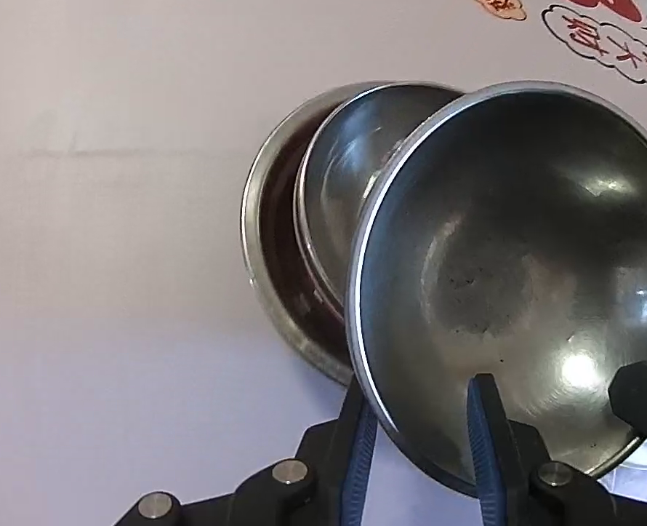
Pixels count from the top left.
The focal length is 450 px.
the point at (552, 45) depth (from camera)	32.2 cm
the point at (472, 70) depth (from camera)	29.0 cm
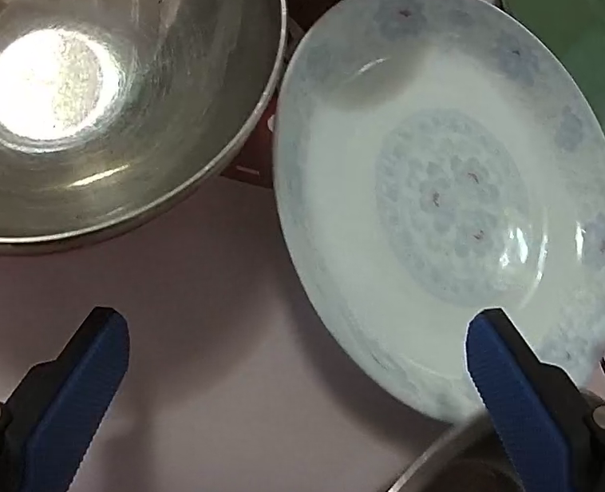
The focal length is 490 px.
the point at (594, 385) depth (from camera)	21.7 cm
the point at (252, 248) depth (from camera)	16.4 cm
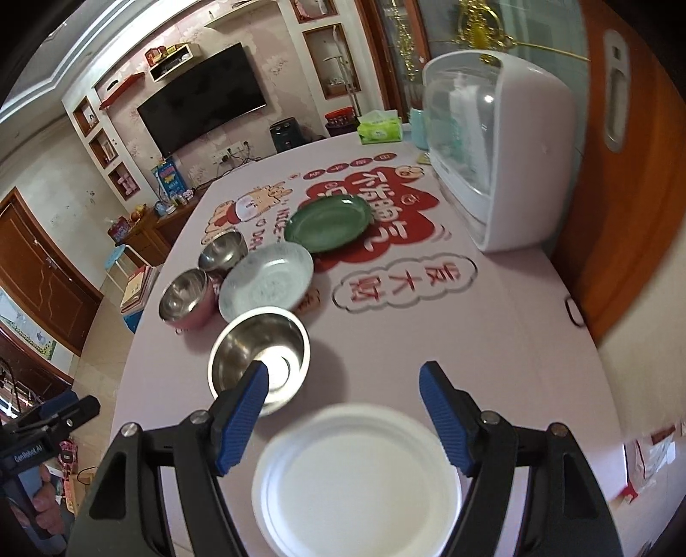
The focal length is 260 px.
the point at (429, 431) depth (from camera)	24.0 cm
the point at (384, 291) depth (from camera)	38.3 cm
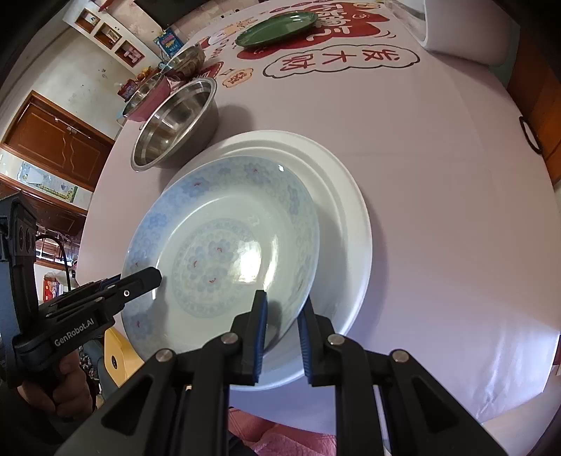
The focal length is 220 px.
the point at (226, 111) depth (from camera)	24.4 cm
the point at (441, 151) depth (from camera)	13.4 cm
